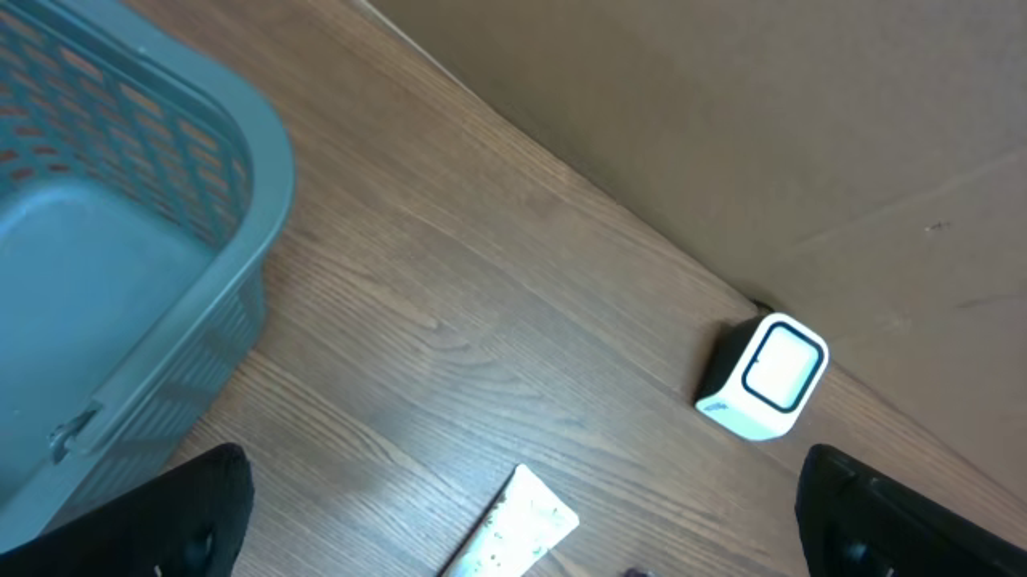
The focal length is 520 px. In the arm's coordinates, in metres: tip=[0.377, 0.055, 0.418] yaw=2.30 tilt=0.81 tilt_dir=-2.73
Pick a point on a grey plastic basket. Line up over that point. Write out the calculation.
Grey plastic basket: pixel (148, 153)
Going straight down, the gripper lands at: (369, 456)
Error right in the picture ≈ -0.172 m
Error up in the picture ≈ 0.194 m
Picture right, in the arm's axes = (cos(yaw), sin(yaw)) = (cos(2.30), sin(2.30)) = (-0.666, 0.746)
Picture up, in the arm's axes = (-sin(yaw), cos(yaw)) = (-0.746, -0.666)
Move = error right × picture right + error up × picture up = -0.172 × (-0.666, 0.746) + 0.194 × (-0.746, -0.666) = (-0.030, -0.258) m
Goal = tip + move = (0.377, 0.055) + (-0.030, -0.258) = (0.347, -0.203) m
Length of the move = √((-0.030)² + (-0.258)²) = 0.260 m
Already lined up (within 0.02 m)? 0.260 ≥ 0.02, so no
